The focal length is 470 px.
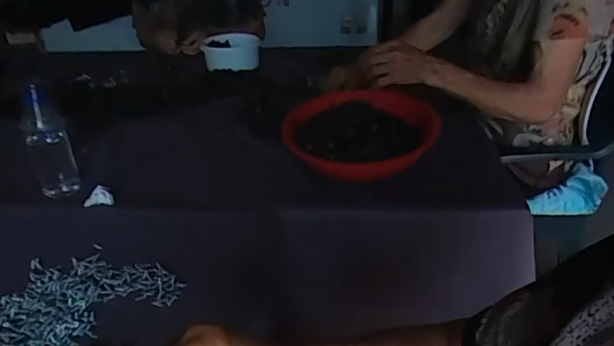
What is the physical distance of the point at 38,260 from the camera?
59.9 centimetres

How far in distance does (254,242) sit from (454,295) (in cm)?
30.4

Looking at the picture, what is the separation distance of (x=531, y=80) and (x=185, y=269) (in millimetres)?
633

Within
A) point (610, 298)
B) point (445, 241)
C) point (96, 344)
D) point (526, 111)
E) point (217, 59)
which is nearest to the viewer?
point (610, 298)

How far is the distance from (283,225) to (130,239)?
21.3cm

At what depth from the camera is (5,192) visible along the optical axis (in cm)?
77.0

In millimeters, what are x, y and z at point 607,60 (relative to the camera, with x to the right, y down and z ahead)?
(544, -203, 853)

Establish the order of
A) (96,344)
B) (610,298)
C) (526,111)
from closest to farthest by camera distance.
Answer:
(610,298), (96,344), (526,111)

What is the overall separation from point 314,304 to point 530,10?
24.29 inches

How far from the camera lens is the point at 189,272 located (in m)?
0.67

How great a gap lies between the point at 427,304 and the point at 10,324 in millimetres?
533

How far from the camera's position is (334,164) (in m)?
0.71

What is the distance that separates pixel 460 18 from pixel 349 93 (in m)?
0.44

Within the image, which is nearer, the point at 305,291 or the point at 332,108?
the point at 305,291

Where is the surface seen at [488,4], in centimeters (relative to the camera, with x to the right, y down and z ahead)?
(38.3, -35.5, 99.5)

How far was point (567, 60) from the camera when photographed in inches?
29.77

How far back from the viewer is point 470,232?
0.68 m

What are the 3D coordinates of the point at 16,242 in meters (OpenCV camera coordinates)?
(-0.401, 0.096, 0.651)

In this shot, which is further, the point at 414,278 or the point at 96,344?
the point at 414,278

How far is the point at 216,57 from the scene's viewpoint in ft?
4.12

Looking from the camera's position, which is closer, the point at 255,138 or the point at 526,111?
the point at 526,111

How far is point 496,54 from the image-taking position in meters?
0.88

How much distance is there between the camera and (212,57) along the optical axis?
1.26 metres
